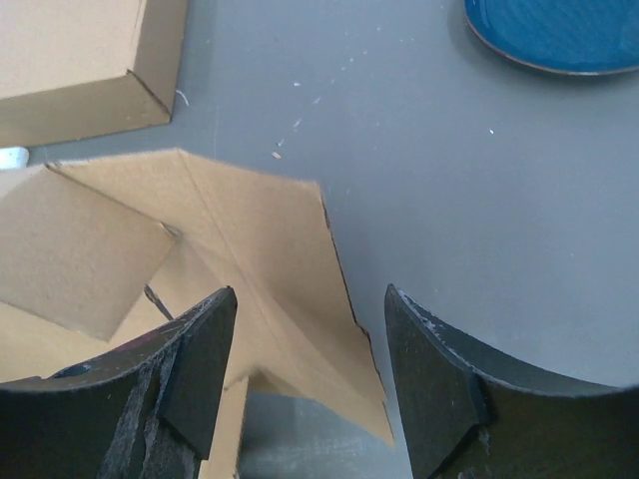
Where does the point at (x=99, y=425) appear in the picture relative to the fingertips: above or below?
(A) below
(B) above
A

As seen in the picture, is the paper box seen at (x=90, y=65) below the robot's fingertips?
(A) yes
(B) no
B

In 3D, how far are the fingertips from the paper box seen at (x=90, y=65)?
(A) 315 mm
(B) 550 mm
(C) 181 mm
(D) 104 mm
A

